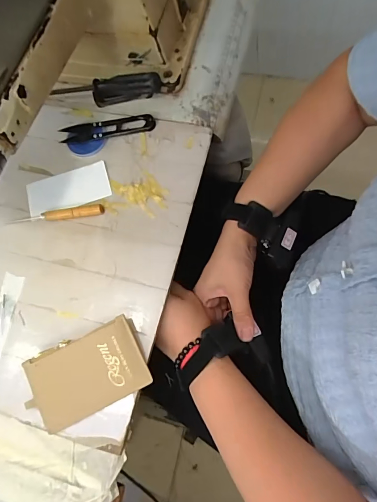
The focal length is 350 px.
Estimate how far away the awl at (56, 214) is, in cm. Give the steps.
Opposite edges: (9, 222), (104, 208)
Real span ≈ 11.2 cm
Span in the image = √((104 - 9)² + (222 - 208)²) = 96 px
Depth = focal length × real span / span in the image = 350 × 11.2 / 96 = 40.8 cm
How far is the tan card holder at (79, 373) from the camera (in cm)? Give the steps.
Opposite edges: (25, 404), (142, 349)
Real span ≈ 12.8 cm
Span in the image = √((142 - 25)² + (404 - 349)²) = 129 px
Depth = focal length × real span / span in the image = 350 × 12.8 / 129 = 34.7 cm
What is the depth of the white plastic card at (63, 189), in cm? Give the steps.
Opposite edges: (28, 203), (109, 178)
Real span ≈ 10.2 cm
Span in the image = √((109 - 28)² + (203 - 178)²) = 85 px
Depth = focal length × real span / span in the image = 350 × 10.2 / 85 = 42.0 cm
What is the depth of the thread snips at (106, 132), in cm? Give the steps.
Opposite edges: (59, 141), (156, 126)
Real span ≈ 12.2 cm
Span in the image = √((156 - 59)² + (141 - 126)²) = 98 px
Depth = focal length × real span / span in the image = 350 × 12.2 / 98 = 43.6 cm
